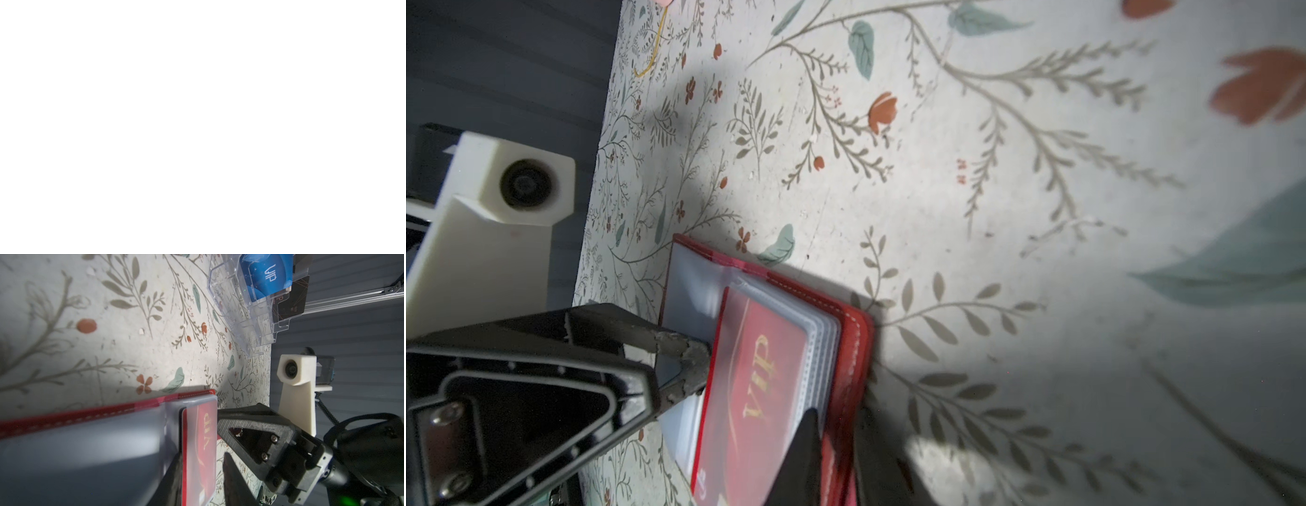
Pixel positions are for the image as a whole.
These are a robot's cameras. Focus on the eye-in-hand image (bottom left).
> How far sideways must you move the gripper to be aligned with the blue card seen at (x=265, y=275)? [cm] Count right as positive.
8.0
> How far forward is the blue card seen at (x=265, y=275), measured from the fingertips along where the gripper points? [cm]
15.3
